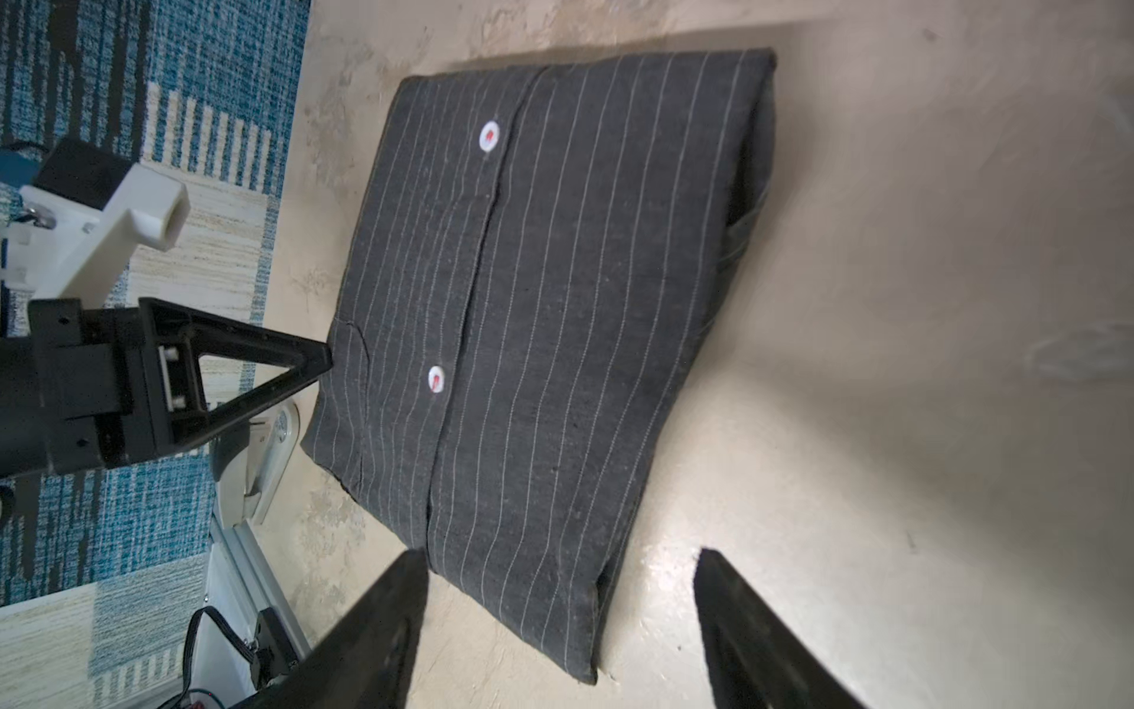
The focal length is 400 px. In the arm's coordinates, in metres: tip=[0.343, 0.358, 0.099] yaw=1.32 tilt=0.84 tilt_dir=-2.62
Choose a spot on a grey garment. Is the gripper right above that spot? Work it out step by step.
Grey garment: pixel (541, 264)
Spot straight below the gripper: (680, 502)
Gap right in the picture ≈ -0.036 m
Gap up in the picture ≈ 0.087 m
Picture right, in the arm's axes = (cos(yaw), sin(yaw)) = (cos(1.32), sin(1.32)) = (0.248, 0.969)
Picture up, in the arm's axes = (-sin(yaw), cos(yaw)) = (-0.969, 0.248)
Move = gap right * picture right + gap up * picture up = -0.036 * (0.248, 0.969) + 0.087 * (-0.969, 0.248) = (-0.093, -0.013) m
Goal = tip + move = (0.343, 0.358) + (-0.093, -0.013) = (0.250, 0.345) m
Length of the move = sqrt((-0.093)^2 + (-0.013)^2) = 0.094 m
Lined up (within 0.02 m)? 0.094 >= 0.02, so no
